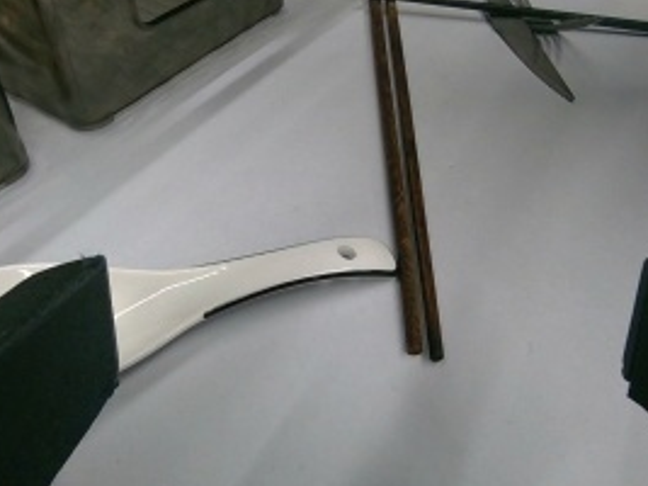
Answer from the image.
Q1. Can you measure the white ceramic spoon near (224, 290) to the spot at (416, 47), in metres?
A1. 0.196

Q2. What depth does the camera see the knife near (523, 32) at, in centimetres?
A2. 31.1

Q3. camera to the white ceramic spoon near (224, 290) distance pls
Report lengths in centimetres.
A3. 15.9

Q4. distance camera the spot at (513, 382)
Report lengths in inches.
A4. 6.4

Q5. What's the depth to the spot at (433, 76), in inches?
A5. 10.7

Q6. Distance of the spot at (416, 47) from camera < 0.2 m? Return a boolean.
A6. False

